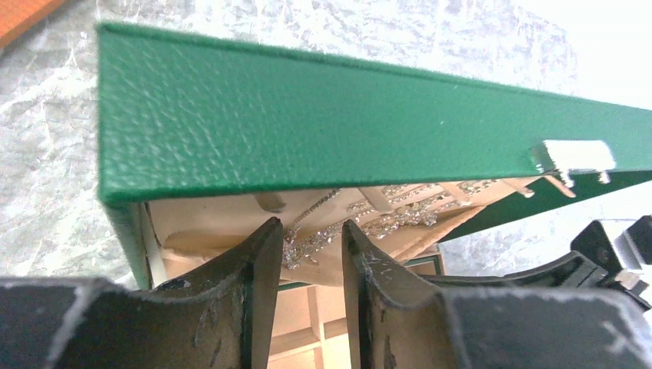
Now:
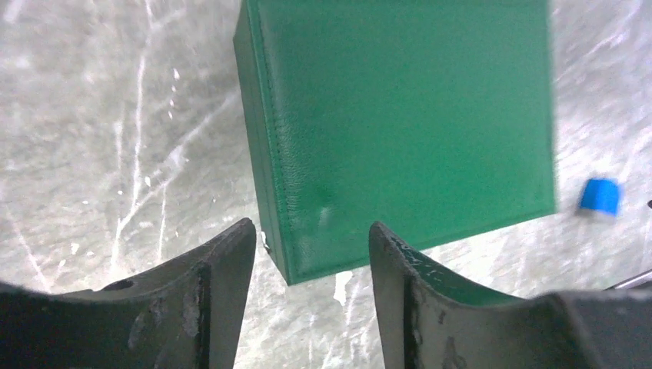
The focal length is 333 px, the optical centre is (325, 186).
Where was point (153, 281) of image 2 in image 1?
on the gripper
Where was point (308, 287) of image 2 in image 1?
out of view
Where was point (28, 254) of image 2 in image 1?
out of view
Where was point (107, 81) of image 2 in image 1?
[32, 217]
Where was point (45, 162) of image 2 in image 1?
out of view
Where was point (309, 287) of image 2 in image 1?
out of view
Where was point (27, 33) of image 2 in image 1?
out of view
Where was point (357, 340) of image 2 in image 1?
out of view
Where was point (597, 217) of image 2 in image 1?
out of view
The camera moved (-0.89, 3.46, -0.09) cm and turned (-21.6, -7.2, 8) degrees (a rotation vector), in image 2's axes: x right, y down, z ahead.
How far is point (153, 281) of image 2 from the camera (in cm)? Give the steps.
Match in image 1: it moves with the camera, so can't triangulate
Depth: about 7.8 cm
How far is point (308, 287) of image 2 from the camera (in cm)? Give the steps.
Match in image 1: out of view, so can't triangulate
Depth: about 29.8 cm
